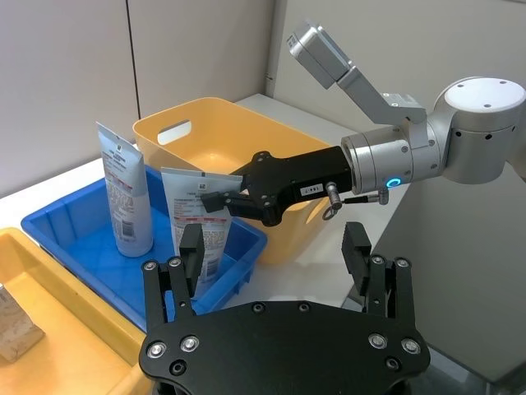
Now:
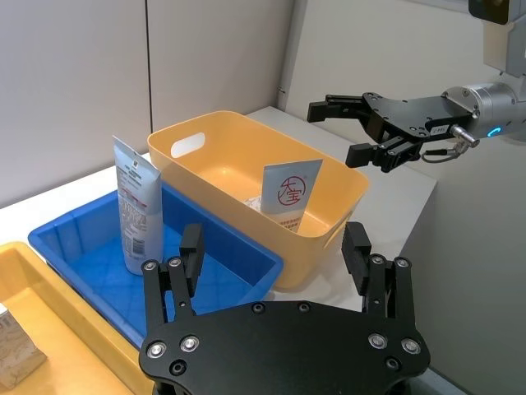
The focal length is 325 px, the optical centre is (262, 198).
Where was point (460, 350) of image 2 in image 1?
[451, 325]
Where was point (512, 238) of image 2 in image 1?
[497, 213]
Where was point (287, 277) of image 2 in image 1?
[270, 252]
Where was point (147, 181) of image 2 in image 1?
[131, 163]
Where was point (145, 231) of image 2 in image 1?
[133, 213]
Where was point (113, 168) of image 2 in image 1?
[101, 157]
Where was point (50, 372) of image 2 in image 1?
[49, 348]
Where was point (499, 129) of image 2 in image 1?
moved
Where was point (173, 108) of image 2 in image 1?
[160, 96]
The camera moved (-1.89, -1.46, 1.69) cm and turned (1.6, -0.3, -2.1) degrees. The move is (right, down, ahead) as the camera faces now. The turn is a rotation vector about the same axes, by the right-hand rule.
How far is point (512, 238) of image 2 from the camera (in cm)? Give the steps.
Same point in image 1: (497, 213)
Lens distortion: small
With the camera's turn undone = (497, 213) rotated by (-1.6, 0.3, 2.1) degrees = (499, 231)
Disparity in x = 499 - 512 = -13 px
Pixels from centre = 499 - 262 = 237 px
Depth = (focal length * move right - pixels from centre * move ahead) / disparity = (325 * (-1.89) - 237 * 1.69) / (-13) = (-614.25 - 400.53) / (-13) = -1014.78 / (-13) = 78.1 cm
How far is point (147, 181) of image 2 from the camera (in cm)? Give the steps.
Same point in image 1: (131, 163)
Lens distortion: small
With the camera's turn undone = (131, 163) rotated by (-1.6, 0.3, 2.1) degrees = (135, 168)
Disparity in y = 168 - 181 = -13 px
Pixels from centre = 168 - 198 = -30 px
Depth = (focal length * move down - pixels from centre * move ahead) / disparity = (325 * (-1.46) - (-30) * 1.69) / (-13) = (-474.5 - (-50.7)) / (-13) = -423.8 / (-13) = 32.6 cm
